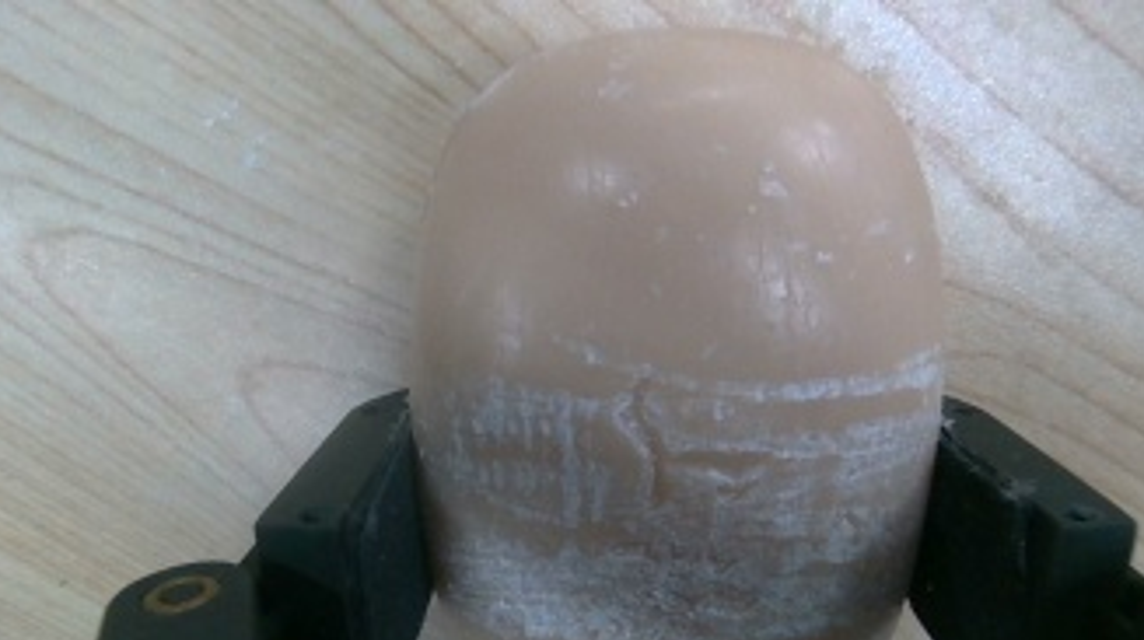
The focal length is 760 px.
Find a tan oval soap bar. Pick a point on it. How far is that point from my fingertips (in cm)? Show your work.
Where the fingertips would meet: at (678, 463), depth ≈ 11.2 cm
Tan oval soap bar: at (673, 382), depth ≈ 6.5 cm
Forward = object depth - fingertip depth = 6.5 - 11.2 = -4.7 cm
Right of the fingertips ≈ -0.4 cm
Down from the fingertips ≈ -1.0 cm
Distance = √(forward² + right² + down²) = √((-4.7)² + (-0.4)² + (-1.0)²) = 4.8 cm
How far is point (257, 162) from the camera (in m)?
0.091
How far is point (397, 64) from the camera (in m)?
0.086
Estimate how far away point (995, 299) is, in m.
0.096
